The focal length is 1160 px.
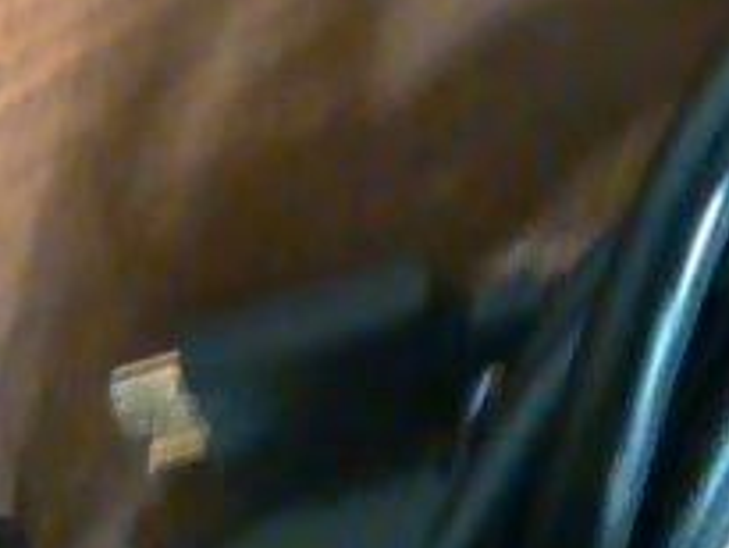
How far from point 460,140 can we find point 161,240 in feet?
0.088

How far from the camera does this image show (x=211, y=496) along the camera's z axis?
0.332ft

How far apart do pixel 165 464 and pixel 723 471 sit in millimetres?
46

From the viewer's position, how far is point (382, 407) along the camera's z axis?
100 mm

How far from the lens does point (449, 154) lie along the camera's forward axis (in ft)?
0.325

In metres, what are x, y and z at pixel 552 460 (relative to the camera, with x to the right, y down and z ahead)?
(0.014, 0.013, 0.086)

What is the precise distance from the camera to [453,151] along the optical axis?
0.324ft

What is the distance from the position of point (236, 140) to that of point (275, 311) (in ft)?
0.048

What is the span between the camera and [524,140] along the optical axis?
9.9 cm

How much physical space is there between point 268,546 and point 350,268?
0.024m

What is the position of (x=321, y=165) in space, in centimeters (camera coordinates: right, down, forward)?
(-0.4, -0.9, 9.8)

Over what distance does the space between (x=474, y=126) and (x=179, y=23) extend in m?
0.026

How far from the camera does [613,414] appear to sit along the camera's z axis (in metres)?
0.084

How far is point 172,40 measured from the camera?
95 millimetres

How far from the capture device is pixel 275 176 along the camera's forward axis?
3.85 inches

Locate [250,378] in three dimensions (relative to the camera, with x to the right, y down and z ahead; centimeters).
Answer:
(-0.9, 0.8, 9.6)

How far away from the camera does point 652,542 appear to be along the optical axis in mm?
86
